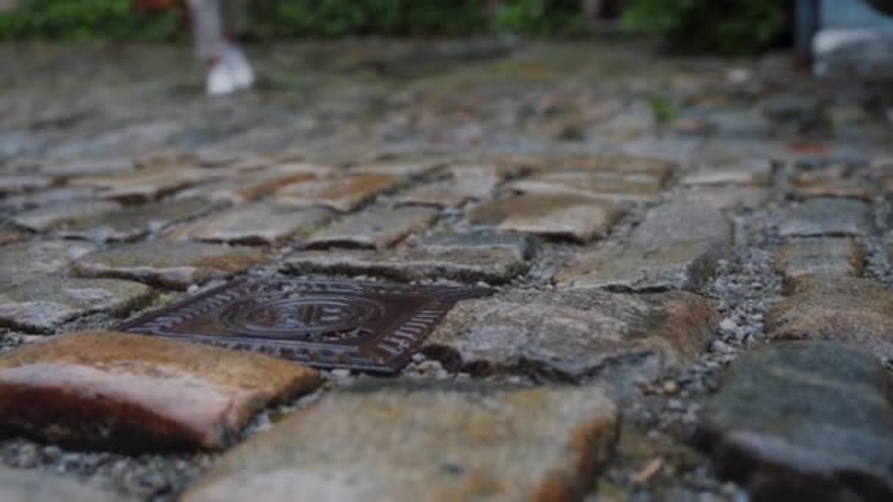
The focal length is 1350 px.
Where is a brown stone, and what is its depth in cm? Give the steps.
Location: (576, 335)
Endpoints: (426, 341), (714, 326)
Apparent size = √((714 - 426)² + (341 - 326)²) = 288 px
Actual size ≈ 16.9 cm
Depth = focal length · actual size / apparent size = 1350 · 16.9 / 288 = 79.2 cm
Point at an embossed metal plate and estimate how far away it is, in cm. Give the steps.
Location: (312, 320)
Endpoints: (121, 326), (488, 294)
Apparent size = √((488 - 121)² + (326 - 294)²) = 368 px
Actual size ≈ 23.2 cm
Depth = focal length · actual size / apparent size = 1350 · 23.2 / 368 = 85.1 cm
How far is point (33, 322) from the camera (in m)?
0.859
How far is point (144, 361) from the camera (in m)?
0.744
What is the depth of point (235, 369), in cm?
73.8
